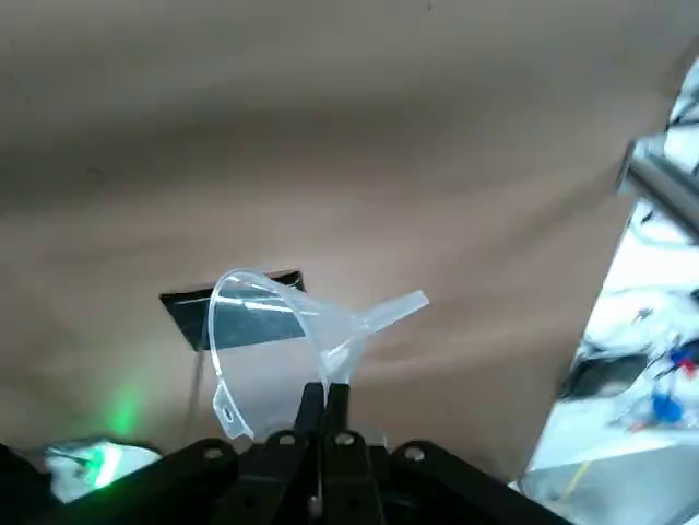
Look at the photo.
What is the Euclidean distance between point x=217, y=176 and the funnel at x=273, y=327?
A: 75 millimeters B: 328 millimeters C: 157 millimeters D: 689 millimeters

B

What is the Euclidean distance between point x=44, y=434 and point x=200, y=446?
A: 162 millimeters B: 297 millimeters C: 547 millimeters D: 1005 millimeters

D

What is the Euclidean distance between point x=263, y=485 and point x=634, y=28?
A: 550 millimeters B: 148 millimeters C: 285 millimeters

A

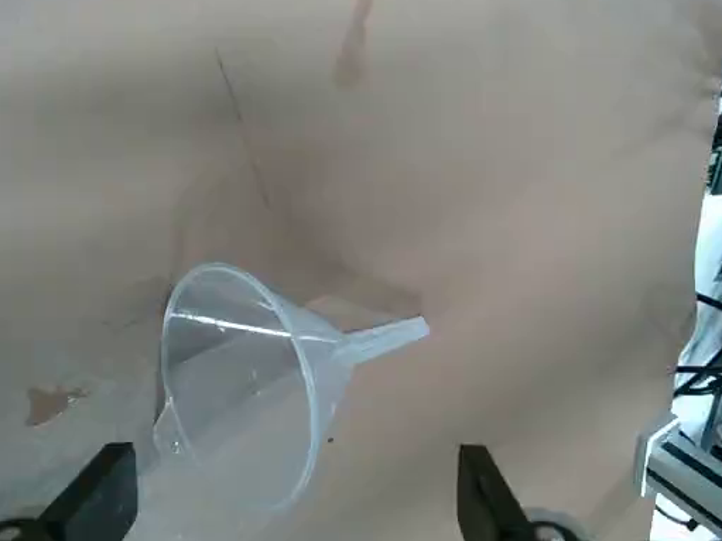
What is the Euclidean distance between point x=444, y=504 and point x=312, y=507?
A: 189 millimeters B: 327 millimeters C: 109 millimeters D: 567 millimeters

C

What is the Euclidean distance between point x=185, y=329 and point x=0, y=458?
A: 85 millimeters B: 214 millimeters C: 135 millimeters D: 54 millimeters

A

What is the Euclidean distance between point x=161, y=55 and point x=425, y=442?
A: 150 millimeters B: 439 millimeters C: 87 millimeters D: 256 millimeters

D

